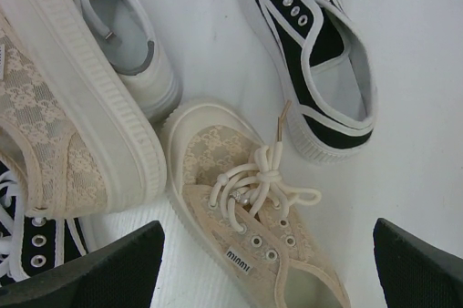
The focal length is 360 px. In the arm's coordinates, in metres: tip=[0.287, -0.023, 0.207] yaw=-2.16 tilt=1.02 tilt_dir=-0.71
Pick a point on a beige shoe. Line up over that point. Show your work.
Beige shoe: at (231, 197)
Spot straight below the gripper: (234, 228)
Error right in the image ≈ -0.003 m
Error up in the image ≈ 0.024 m
Image right, in the arm's axes = (cos(yaw), sin(yaw)) = (cos(-2.16), sin(-2.16)) = (-0.556, -0.831)
Image up, in the arm's axes = (-sin(yaw), cos(yaw)) = (0.831, -0.556)
Move = error right · image right + error up · image up = -0.003 · (-0.556, -0.831) + 0.024 · (0.831, -0.556) = (0.022, -0.011) m
New position = tip + move = (0.287, -0.023) + (0.022, -0.011) = (0.309, -0.034) m
Distance to move = √(0.022² + (-0.011)²) = 0.025 m
Lined up before moving (within 0.02 m)? 0.025 ≥ 0.02, so no
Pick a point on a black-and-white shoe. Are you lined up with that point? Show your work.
Black-and-white shoe: at (289, 1)
Spot straight below the gripper: (234, 228)
Error right in the image ≈ 0.041 m
Error up in the image ≈ 0.186 m
Image right, in the arm's axes = (cos(yaw), sin(yaw)) = (cos(-2.16), sin(-2.16)) = (-0.556, -0.831)
Image up, in the arm's axes = (-sin(yaw), cos(yaw)) = (0.831, -0.556)
Move = error right · image right + error up · image up = 0.041 · (-0.556, -0.831) + 0.186 · (0.831, -0.556) = (0.132, -0.137) m
New position = tip + move = (0.287, -0.023) + (0.132, -0.137) = (0.419, -0.160) m
Distance to move = √(0.132² + (-0.137)²) = 0.190 m
Lined up (within 0.02 m)? 0.190 ≥ 0.02, so no
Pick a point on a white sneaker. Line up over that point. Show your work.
White sneaker: at (115, 16)
Spot straight below the gripper: (234, 228)
Error right in the image ≈ -0.104 m
Error up in the image ≈ 0.182 m
Image right, in the arm's axes = (cos(yaw), sin(yaw)) = (cos(-2.16), sin(-2.16)) = (-0.556, -0.831)
Image up, in the arm's axes = (-sin(yaw), cos(yaw)) = (0.831, -0.556)
Move = error right · image right + error up · image up = -0.104 · (-0.556, -0.831) + 0.182 · (0.831, -0.556) = (0.209, -0.015) m
New position = tip + move = (0.287, -0.023) + (0.209, -0.015) = (0.496, -0.038) m
Distance to move = √(0.209² + (-0.015)²) = 0.210 m
Lined up before moving (within 0.02 m)? 0.210 ≥ 0.02, so no
